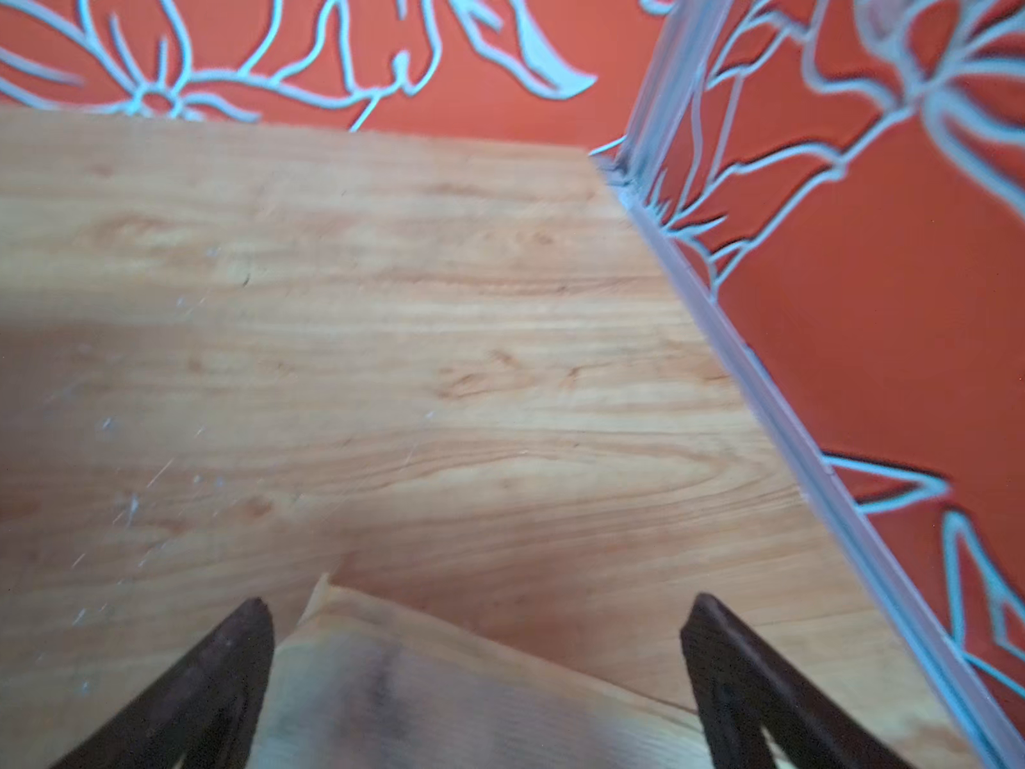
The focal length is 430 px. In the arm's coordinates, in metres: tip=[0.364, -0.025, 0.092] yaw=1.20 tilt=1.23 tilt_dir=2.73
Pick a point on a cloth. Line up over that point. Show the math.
Cloth: at (412, 693)
Where the gripper would land: (454, 692)
Offset right in the picture ≈ -0.014 m
Offset up in the picture ≈ 0.000 m
Picture right, in the arm's axes = (cos(yaw), sin(yaw)) = (cos(1.20), sin(1.20)) = (0.362, 0.932)
Picture up, in the arm's axes = (-sin(yaw), cos(yaw)) = (-0.932, 0.362)
Move = offset right · picture right + offset up · picture up = -0.014 · (0.362, 0.932) + 0.000 · (-0.932, 0.362) = (-0.005, -0.013) m
Goal = tip + move = (0.364, -0.025) + (-0.005, -0.013) = (0.359, -0.038) m
Distance to move = √((-0.005)² + (-0.013)²) = 0.014 m
Lined up already (within 0.02 m)? 0.014 < 0.02, so yes
